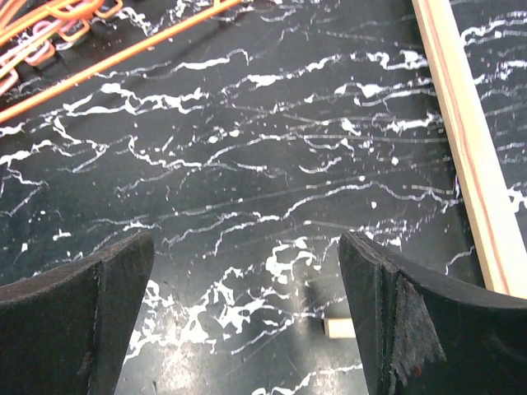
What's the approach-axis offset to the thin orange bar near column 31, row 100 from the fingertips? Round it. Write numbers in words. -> nineteen centimetres
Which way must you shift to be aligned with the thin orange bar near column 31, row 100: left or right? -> left
